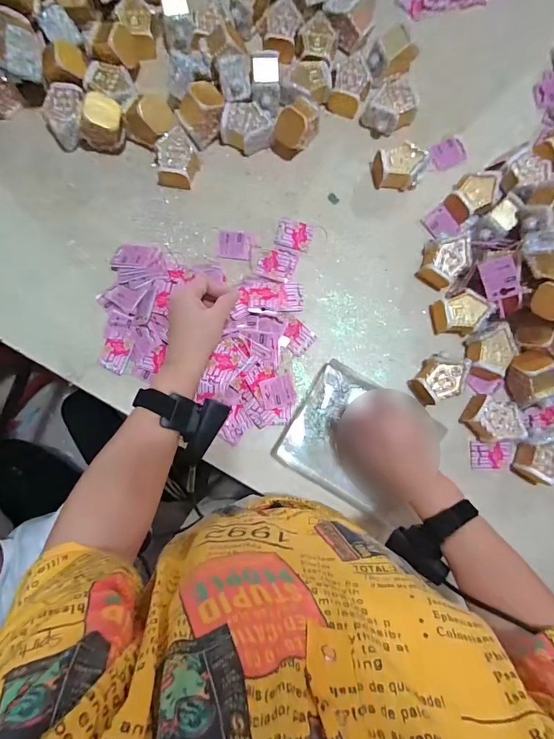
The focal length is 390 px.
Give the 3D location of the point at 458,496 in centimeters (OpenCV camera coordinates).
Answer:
(21.1, 14.7, 45.3)

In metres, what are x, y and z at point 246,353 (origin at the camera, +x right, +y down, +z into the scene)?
(-0.047, -0.024, 0.591)

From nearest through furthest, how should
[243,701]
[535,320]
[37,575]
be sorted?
[243,701] < [37,575] < [535,320]

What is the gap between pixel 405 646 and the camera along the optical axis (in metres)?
0.25

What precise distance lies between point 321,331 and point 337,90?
0.39 metres

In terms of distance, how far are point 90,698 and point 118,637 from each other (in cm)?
4.9

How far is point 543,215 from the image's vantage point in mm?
561

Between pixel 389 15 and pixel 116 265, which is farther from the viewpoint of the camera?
pixel 389 15

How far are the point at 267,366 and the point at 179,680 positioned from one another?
0.42 m

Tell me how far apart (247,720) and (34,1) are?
2.947 ft

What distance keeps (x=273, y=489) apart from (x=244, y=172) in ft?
1.72

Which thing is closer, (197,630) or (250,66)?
(197,630)

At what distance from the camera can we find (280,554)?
32.8cm

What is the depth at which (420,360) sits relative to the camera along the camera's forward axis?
2.070ft

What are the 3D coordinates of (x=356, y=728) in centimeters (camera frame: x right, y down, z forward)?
(4.0, 18.1, 19.7)

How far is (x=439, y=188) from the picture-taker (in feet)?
2.18

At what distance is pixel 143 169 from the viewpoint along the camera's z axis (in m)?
0.65

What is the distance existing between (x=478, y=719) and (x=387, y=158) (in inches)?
26.31

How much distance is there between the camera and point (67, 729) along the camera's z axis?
6.97 inches

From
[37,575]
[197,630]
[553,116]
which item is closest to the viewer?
[197,630]

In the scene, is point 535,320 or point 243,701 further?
point 535,320

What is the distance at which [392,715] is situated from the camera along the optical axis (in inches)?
8.09

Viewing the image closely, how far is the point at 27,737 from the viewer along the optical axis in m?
0.18
